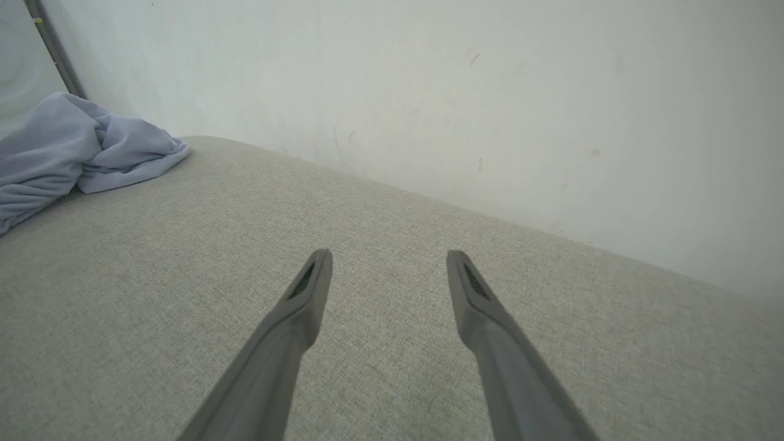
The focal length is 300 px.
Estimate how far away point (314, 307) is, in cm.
8.6
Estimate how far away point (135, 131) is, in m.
0.323
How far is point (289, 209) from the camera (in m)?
0.279
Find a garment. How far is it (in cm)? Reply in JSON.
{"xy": [62, 147], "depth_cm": 28.4}
